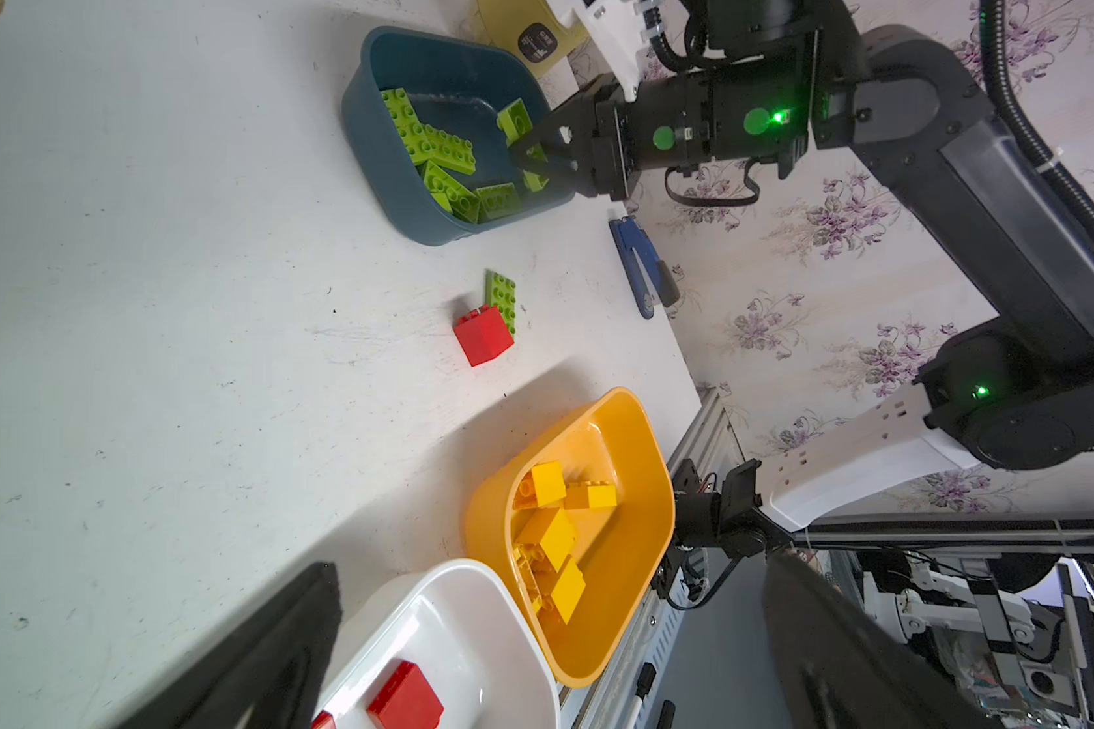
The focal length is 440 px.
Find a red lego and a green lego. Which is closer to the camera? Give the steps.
Red lego: at (483, 336), depth ≈ 38.5 cm
Green lego: at (501, 287), depth ≈ 45.0 cm
Compare the depths: 38.5 < 45.0
Closer to the camera: red lego
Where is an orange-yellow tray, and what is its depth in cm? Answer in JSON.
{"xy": [601, 442], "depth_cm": 51.2}
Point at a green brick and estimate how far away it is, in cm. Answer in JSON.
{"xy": [496, 198], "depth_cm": 47.4}
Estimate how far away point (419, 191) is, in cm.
33.1
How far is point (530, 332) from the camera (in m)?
0.482
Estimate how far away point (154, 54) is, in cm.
27.7
